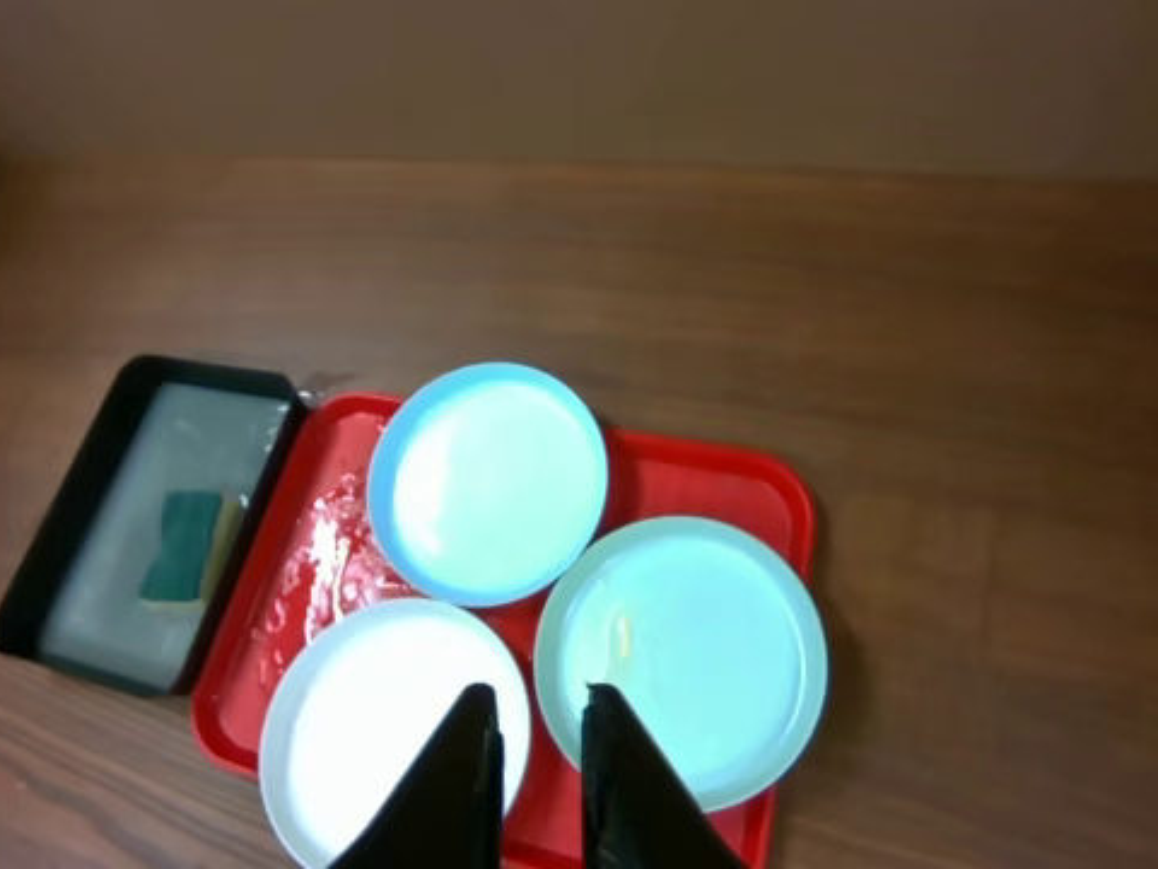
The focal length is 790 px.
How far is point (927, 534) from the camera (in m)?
0.526
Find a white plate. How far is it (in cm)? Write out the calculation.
Location: (372, 684)
Edge pixels: (259, 762), (522, 682)
Apparent span = sqrt((522 - 259)^2 + (762 - 682)^2) = 275 px
Real span ≈ 18.6 cm
Distance = focal length * real span / apparent span = 790 * 18.6 / 275 = 53.4 cm
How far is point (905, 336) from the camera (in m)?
0.593
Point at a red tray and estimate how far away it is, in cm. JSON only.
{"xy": [314, 570], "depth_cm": 61.0}
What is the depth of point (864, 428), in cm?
56.9
